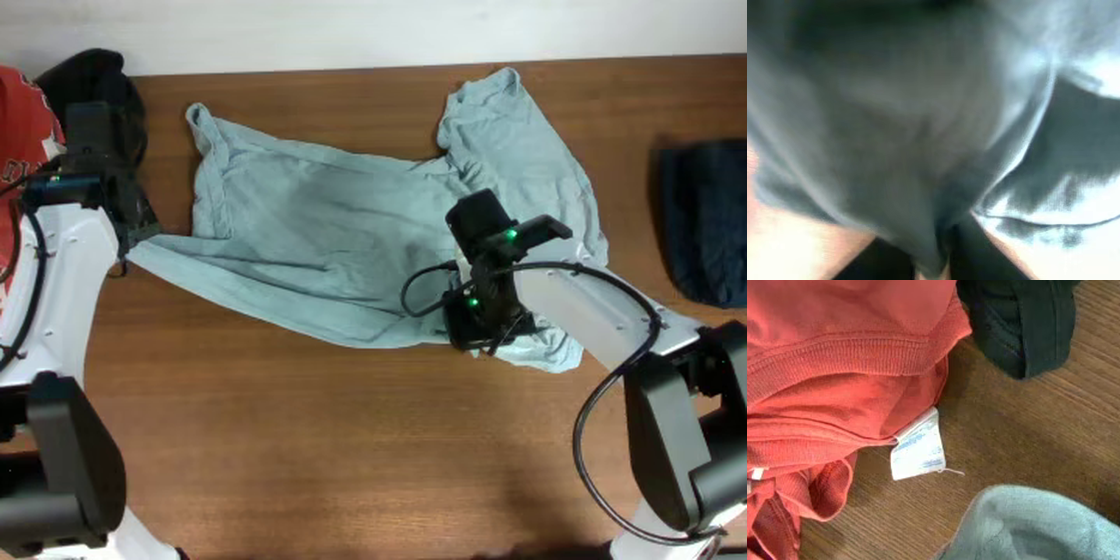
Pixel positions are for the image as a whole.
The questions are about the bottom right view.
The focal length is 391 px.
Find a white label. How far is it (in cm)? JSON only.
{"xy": [917, 457], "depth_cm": 22.6}
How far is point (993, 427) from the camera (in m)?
0.224
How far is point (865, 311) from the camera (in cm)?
17.7
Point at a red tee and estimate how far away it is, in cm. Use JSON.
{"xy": [759, 363], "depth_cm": 17.6}
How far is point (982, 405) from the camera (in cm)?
22.6
